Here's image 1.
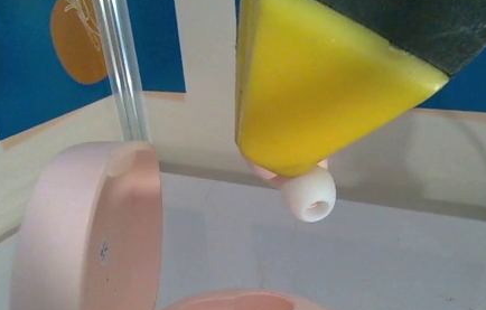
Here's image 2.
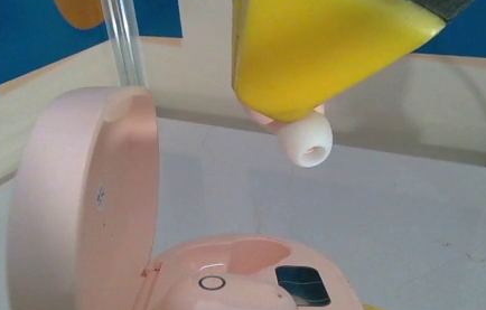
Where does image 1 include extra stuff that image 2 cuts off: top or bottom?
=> Top.
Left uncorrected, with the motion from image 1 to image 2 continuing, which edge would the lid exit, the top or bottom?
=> Top.
